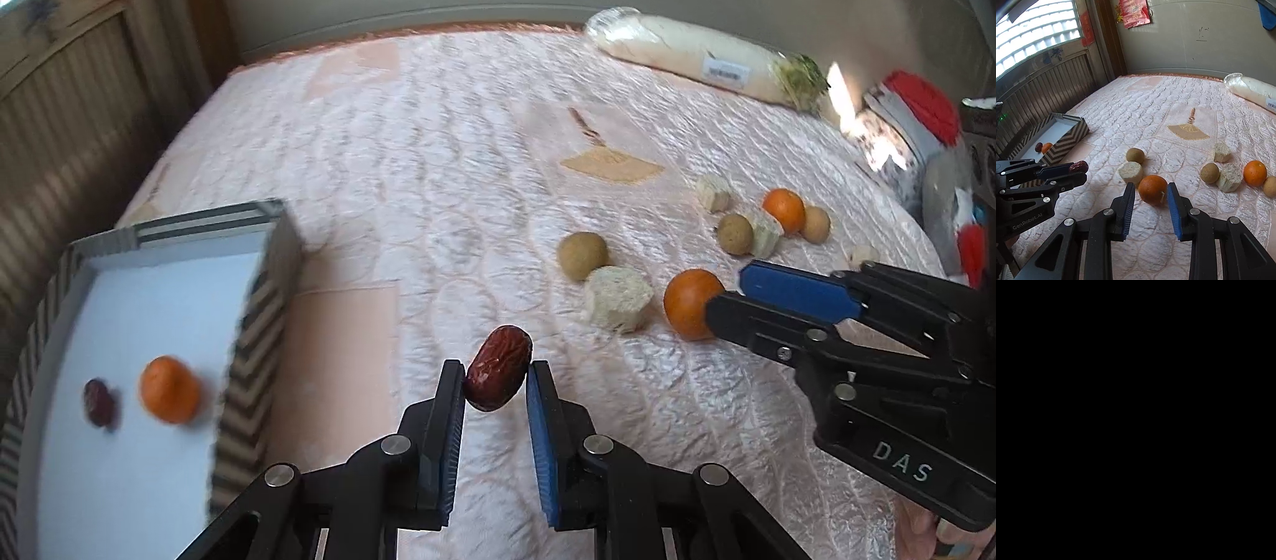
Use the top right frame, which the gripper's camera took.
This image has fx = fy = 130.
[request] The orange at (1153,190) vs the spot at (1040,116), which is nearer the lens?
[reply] The orange at (1153,190)
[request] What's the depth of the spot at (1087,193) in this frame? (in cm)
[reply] 16.7 cm
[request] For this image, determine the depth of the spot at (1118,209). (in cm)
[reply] 7.9 cm
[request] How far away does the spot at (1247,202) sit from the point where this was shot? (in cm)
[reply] 10.0 cm
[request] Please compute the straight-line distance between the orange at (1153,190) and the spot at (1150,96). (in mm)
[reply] 293 mm
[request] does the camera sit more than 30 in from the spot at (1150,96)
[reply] No
